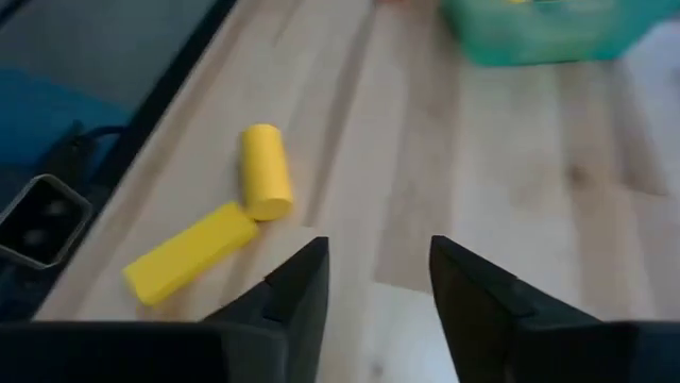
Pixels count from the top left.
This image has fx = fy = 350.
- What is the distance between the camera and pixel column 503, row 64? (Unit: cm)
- Approximately 32.3 cm.
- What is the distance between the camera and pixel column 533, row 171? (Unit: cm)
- Approximately 26.5 cm.
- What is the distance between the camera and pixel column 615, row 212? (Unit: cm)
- Approximately 25.1 cm.
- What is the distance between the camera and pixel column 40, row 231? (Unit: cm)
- Approximately 18.6 cm.
